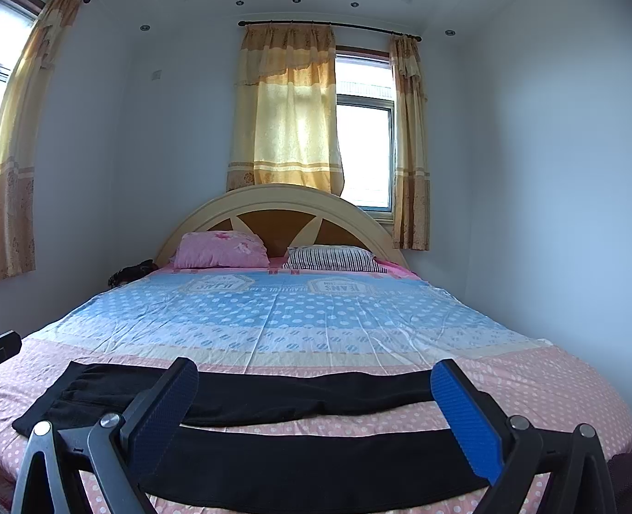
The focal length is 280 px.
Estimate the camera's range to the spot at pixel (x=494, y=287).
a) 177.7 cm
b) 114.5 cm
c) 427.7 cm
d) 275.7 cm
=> a
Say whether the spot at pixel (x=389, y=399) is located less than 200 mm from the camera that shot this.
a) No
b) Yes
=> a
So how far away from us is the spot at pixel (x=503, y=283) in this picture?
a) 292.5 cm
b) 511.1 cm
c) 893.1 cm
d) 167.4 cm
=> d
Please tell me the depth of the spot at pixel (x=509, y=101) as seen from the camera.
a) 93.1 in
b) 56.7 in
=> b
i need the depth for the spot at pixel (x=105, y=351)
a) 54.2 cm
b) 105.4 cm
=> a
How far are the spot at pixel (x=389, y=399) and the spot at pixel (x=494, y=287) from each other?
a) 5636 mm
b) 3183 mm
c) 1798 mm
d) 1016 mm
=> c
